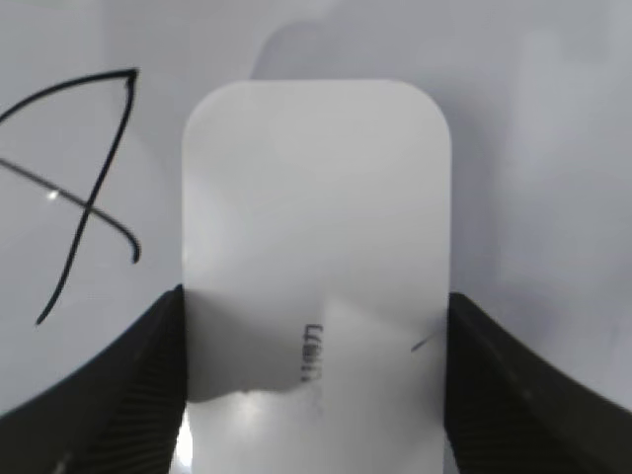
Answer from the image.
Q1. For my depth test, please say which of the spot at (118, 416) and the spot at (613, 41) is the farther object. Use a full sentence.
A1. Of the spot at (118, 416) and the spot at (613, 41), the camera is farther from the spot at (613, 41).

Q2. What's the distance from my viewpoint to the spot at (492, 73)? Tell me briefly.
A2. The spot at (492, 73) sits 12.0cm from the camera.

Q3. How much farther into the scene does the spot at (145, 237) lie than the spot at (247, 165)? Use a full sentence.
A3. Relative to the spot at (247, 165), the spot at (145, 237) is further back by 3.0cm.

